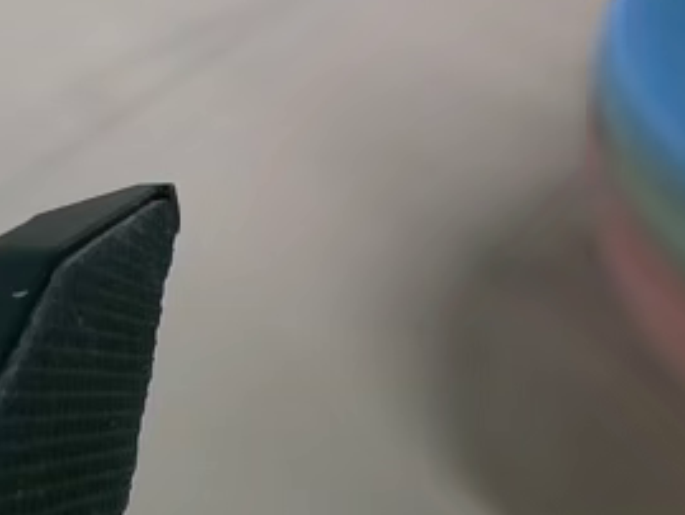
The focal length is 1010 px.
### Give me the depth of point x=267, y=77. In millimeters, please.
Approx. 360 mm.

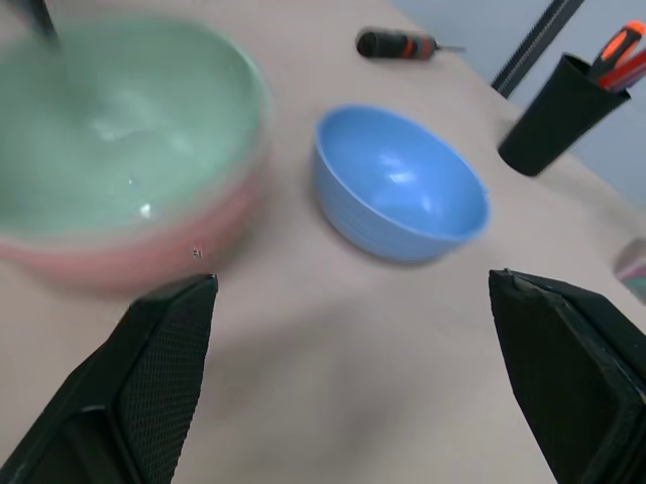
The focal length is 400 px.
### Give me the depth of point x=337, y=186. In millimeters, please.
Approx. 227 mm.

